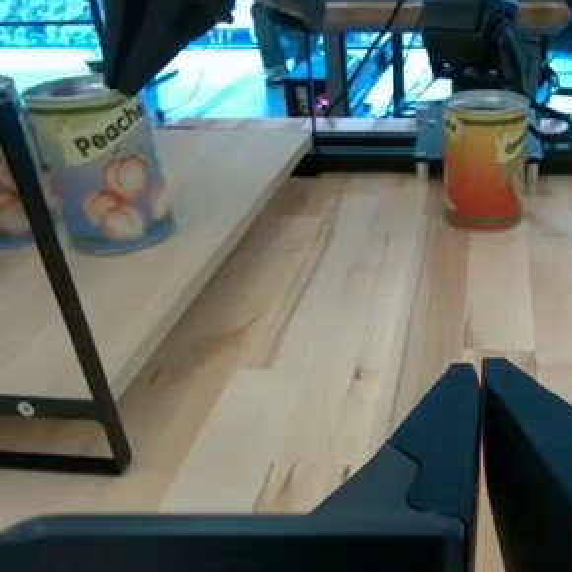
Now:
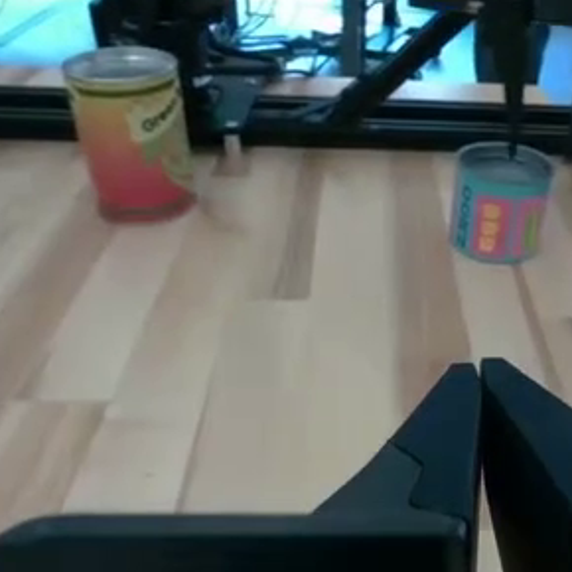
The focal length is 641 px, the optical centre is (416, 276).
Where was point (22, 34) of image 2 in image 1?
[214, 107]
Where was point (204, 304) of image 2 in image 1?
[571, 288]
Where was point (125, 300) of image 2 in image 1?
[506, 284]
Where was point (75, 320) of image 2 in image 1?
[476, 297]
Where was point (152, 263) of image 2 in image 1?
[513, 259]
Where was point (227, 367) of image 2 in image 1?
out of view
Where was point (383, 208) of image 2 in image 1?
out of view
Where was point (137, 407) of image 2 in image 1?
[559, 356]
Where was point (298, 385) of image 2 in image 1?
out of view
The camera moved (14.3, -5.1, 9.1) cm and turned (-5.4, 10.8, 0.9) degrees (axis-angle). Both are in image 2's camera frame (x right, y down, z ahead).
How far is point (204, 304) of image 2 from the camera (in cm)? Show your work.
Match in image 1: (571, 288)
Lens distortion: small
With the camera's turn undone = (571, 288) rotated by (5.4, -10.8, -0.9) degrees = (447, 226)
Parallax in x = 447 - 204 = 243 px
Pixels from centre = 447 - 416 = 31 px
Depth = (focal length * move right - pixels from centre * move ahead) / parallax = (641 * 14.3 - 31 * 9.1) / 243 = (9166.3 - 282.1) / 243 = 8884.2 / 243 = 36.6 cm
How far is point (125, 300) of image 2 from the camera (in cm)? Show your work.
Match in image 1: (506, 284)
Lens distortion: small
With the camera's turn undone = (506, 284) rotated by (5.4, -10.8, -0.9) degrees = (384, 223)
Parallax in x = 384 - 125 = 259 px
Pixels from centre = 384 - 416 = -32 px
Depth = (focal length * move right - pixels from centre * move ahead) / parallax = (641 * 14.3 - (-32) * 9.1) / 259 = (9166.3 - (-291.2)) / 259 = 9457.5 / 259 = 36.5 cm
